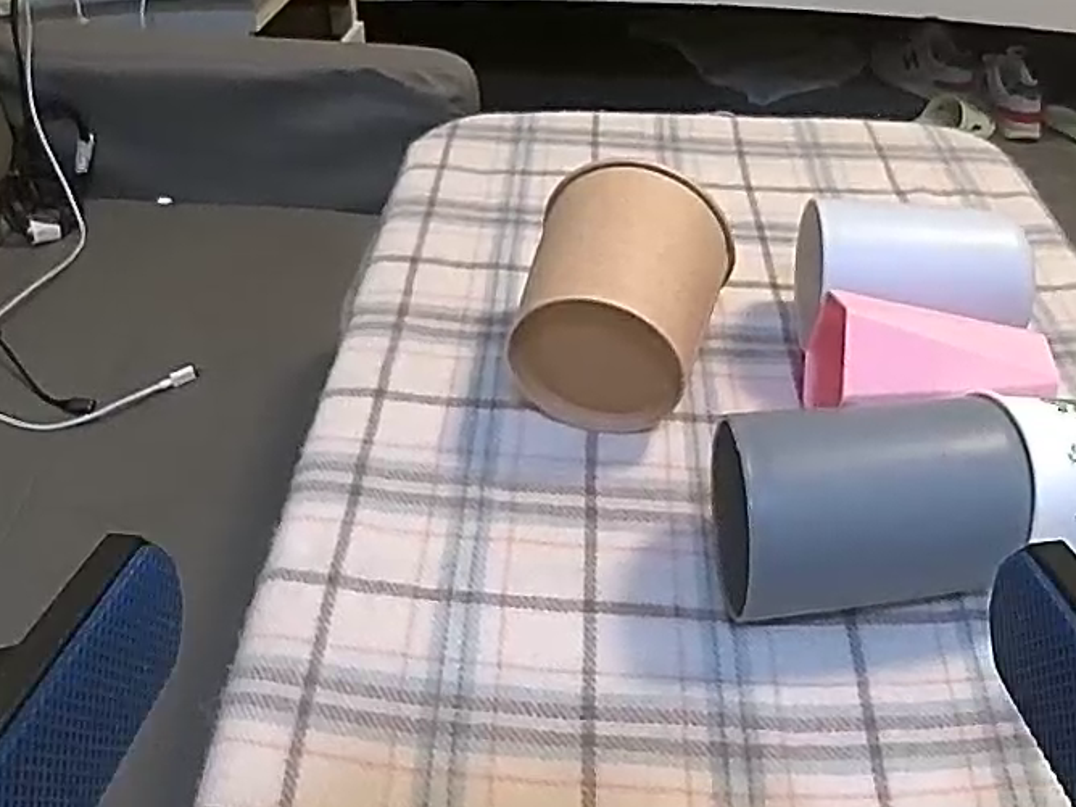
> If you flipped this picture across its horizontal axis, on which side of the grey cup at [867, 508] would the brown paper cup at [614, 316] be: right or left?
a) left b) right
a
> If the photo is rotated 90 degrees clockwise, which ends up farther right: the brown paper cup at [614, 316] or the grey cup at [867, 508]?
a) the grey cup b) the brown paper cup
b
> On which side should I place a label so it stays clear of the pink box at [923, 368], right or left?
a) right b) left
b
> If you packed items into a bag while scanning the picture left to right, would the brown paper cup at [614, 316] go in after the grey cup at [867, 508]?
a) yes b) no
b
